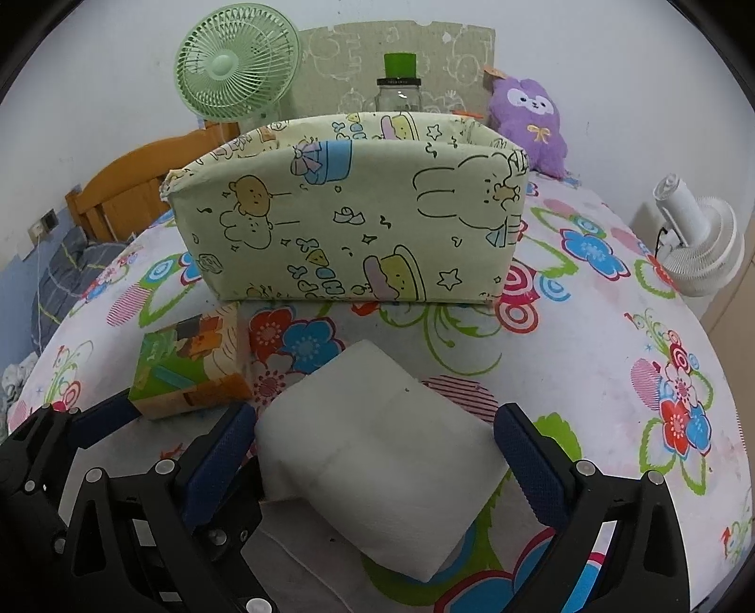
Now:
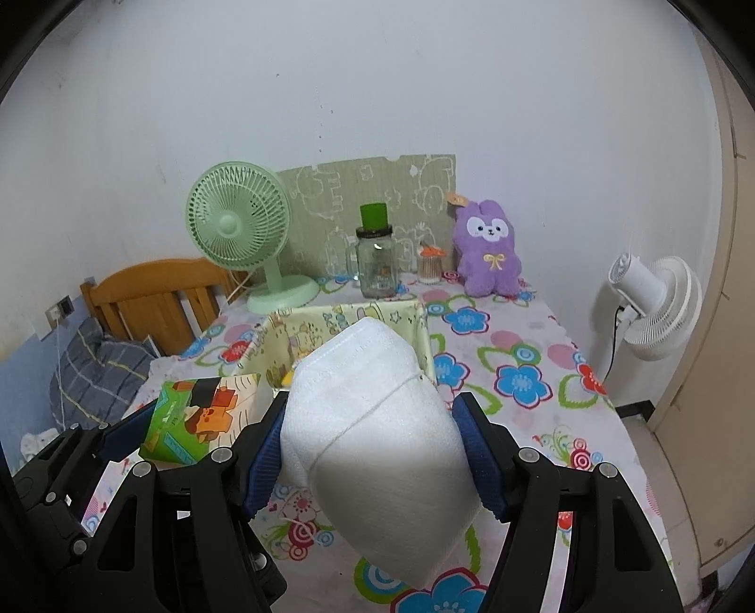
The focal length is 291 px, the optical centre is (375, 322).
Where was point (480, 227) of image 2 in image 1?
[523, 99]
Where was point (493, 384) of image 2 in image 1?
[561, 243]
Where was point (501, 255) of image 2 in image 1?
[546, 129]
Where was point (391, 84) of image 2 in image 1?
out of view
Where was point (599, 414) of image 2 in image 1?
[681, 311]
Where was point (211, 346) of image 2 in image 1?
hidden
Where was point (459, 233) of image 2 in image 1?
[497, 102]
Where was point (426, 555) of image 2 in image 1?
on the gripper
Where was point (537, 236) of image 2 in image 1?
[580, 132]
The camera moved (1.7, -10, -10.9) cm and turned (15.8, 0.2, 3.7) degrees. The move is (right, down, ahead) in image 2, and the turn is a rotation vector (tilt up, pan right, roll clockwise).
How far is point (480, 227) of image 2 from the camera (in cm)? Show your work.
Same point in image 1: (523, 99)
Lens distortion: too large to triangulate
Depth by eye ≈ 54.6 cm
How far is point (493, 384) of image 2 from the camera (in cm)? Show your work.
Same point in image 1: (561, 243)
Lens distortion: too large to triangulate
Depth by eye ≈ 34.8 cm
